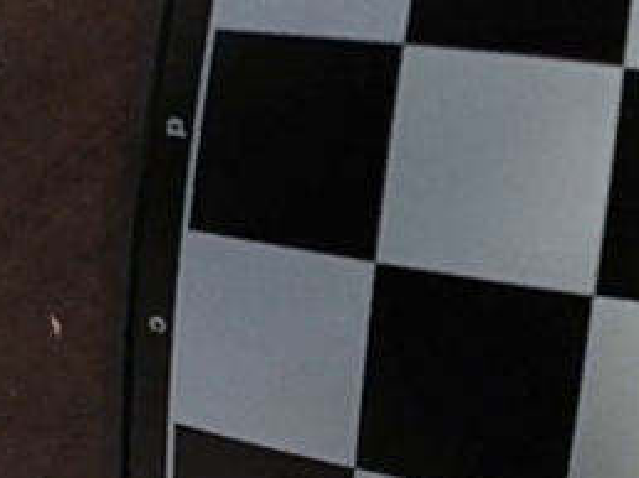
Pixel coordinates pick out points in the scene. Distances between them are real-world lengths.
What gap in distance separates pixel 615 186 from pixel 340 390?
0.164 ft

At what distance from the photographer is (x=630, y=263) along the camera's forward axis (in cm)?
10.6

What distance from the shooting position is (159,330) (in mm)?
135

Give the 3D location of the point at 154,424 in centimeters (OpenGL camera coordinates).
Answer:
(-2.8, -3.1, -13.7)

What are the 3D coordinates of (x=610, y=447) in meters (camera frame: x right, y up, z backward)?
(0.039, -0.030, -0.109)

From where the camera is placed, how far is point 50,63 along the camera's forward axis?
0.16 m

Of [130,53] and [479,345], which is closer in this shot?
[479,345]

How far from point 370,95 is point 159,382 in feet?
0.19

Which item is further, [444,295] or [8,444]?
[8,444]

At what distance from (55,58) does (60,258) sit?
0.130 ft

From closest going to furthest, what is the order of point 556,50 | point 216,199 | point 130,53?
point 556,50 < point 216,199 < point 130,53

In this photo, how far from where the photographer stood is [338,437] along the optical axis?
12.4cm

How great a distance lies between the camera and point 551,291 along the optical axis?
111mm

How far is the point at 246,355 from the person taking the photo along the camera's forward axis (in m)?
0.13

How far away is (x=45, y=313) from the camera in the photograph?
166 millimetres

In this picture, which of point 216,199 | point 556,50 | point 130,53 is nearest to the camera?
point 556,50

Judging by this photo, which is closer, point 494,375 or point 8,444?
point 494,375

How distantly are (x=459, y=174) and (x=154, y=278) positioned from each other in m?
0.05

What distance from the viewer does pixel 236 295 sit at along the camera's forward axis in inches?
5.10

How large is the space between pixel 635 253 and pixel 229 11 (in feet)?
0.23

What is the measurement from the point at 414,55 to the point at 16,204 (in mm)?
95

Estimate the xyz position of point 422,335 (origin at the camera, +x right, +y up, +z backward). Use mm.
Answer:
(15, -14, -118)

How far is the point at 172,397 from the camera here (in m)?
0.14
